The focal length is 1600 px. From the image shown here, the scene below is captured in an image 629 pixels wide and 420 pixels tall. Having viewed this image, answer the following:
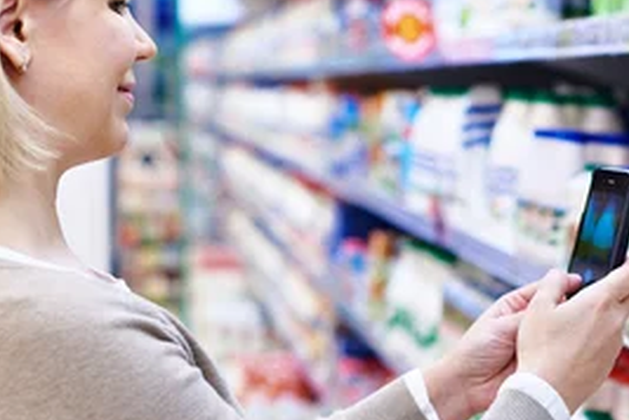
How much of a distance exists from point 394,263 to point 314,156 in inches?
50.0

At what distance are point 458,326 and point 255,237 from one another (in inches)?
193

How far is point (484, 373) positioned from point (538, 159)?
2.32 feet

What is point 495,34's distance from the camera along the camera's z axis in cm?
276

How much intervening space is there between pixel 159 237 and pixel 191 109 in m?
3.31

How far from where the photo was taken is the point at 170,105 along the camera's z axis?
480 inches

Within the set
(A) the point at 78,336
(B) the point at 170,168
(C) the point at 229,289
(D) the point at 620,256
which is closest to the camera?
(A) the point at 78,336

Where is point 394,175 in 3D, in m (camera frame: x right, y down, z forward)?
(0.20, -0.08, 3.96)

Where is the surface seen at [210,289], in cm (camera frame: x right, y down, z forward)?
(-60, 46, 928)

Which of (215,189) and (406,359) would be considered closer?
(406,359)

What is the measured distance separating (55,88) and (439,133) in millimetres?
1823

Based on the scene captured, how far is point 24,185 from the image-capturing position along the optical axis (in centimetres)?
164

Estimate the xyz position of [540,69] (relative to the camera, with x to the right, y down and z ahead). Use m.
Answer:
(0.50, -0.31, 3.54)

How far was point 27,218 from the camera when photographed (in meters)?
1.63

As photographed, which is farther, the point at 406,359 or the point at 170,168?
the point at 170,168

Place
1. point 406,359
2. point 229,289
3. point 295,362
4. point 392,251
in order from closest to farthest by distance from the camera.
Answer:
point 406,359, point 392,251, point 295,362, point 229,289

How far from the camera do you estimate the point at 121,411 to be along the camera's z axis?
56.0 inches

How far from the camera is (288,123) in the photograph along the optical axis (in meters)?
6.42

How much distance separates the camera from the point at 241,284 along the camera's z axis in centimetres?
930

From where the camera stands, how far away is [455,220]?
3.15m

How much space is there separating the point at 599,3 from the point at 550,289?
2.36 ft

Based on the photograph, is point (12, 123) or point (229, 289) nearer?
point (12, 123)

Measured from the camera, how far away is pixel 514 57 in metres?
2.56
